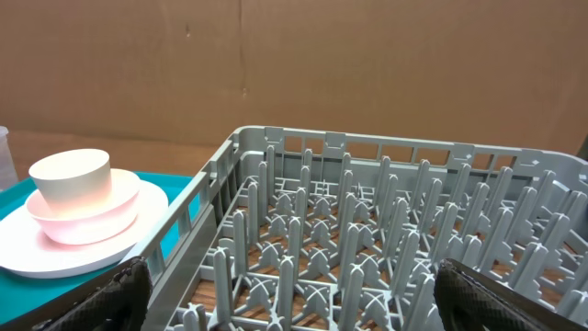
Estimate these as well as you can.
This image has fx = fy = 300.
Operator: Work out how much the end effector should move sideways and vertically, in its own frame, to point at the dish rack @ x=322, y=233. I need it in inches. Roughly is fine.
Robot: right: 1; down: 6
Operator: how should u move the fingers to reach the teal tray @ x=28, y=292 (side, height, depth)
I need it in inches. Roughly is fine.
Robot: left: 10; down: 6; forward: 5
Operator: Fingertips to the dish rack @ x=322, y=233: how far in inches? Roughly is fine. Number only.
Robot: 11
